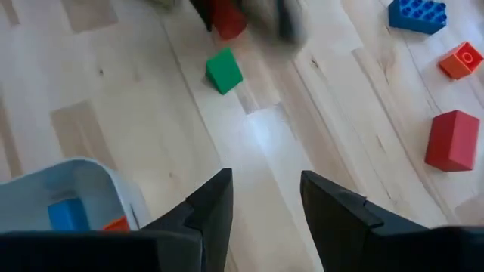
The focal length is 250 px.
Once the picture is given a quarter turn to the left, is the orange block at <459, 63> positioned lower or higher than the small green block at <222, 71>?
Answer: higher
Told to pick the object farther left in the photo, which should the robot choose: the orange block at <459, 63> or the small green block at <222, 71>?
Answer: the small green block
